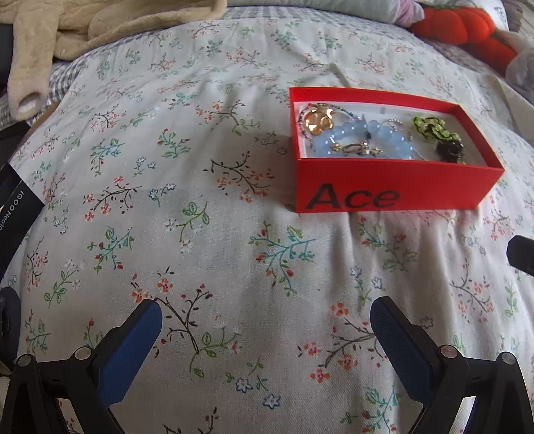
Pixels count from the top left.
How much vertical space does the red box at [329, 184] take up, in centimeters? 6.5 centimeters.
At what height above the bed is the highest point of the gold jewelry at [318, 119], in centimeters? 4.3 centimeters.
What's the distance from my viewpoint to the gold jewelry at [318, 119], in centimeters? 18.1 centimeters.
